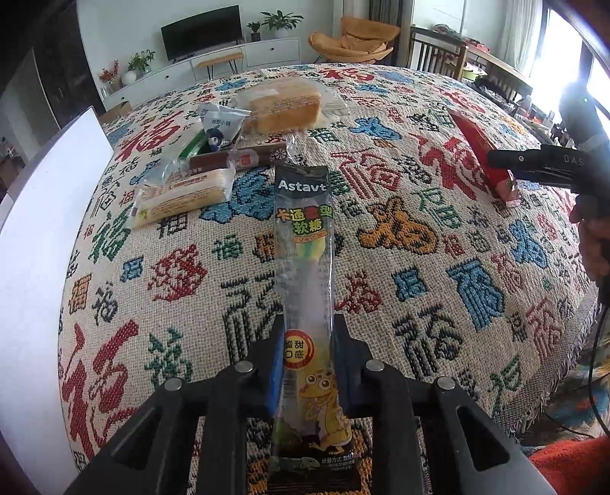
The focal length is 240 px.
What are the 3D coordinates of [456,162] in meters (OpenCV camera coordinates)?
(0.171, -0.115, 0.213)

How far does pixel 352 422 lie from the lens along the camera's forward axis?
3.91 inches

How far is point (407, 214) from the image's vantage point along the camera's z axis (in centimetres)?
16.9

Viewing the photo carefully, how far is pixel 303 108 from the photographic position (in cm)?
20.6

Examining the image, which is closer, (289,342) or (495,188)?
(289,342)

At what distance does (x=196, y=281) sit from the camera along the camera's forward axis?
0.144 meters

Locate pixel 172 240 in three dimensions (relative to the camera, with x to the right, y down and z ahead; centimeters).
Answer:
(-10.6, -1.7, 16.1)

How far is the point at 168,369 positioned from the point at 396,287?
0.149 meters

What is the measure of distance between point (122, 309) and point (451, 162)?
342 millimetres

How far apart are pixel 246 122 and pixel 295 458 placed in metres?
0.258

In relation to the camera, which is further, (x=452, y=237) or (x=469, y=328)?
(x=452, y=237)

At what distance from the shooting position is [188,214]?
175 mm

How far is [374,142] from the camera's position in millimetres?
220

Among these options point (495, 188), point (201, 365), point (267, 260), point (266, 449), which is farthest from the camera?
point (495, 188)

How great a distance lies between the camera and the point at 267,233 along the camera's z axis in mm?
161

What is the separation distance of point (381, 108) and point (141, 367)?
375 mm

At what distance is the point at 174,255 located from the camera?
15.5cm

